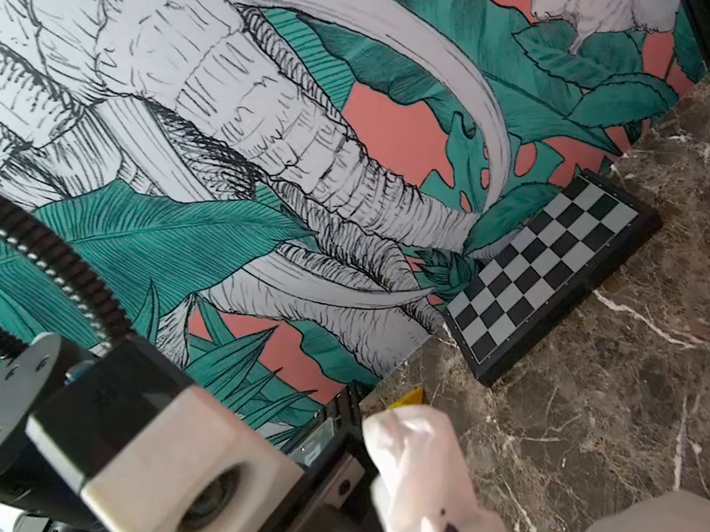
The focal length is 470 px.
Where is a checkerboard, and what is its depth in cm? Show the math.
Pixel: (590, 225)
Edges: (463, 349), (625, 193)
Size in the image = √((625 - 463)² + (349 - 193)²) = 225 px
Actual size ≈ 27.4 cm
Distance from the camera = focal length · actual size / size in the image = 470 · 27.4 / 225 = 57.2 cm
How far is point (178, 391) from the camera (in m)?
0.110
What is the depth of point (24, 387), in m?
0.171
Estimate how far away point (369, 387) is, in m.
0.814
